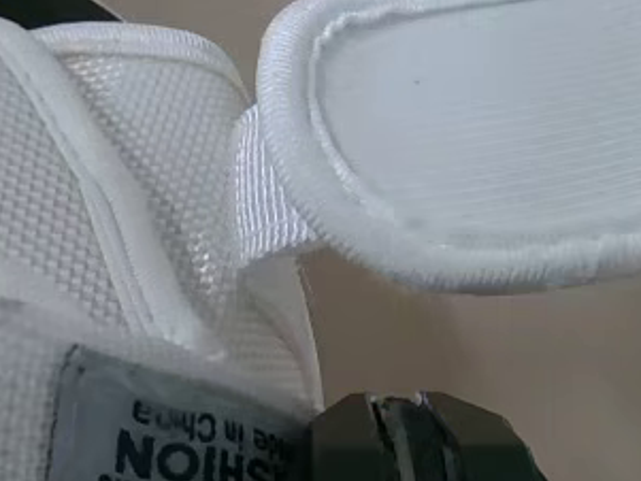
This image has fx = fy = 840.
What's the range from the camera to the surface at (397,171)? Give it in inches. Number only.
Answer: 3
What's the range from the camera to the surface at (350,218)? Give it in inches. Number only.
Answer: 3
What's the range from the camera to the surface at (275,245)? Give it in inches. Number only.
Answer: 4
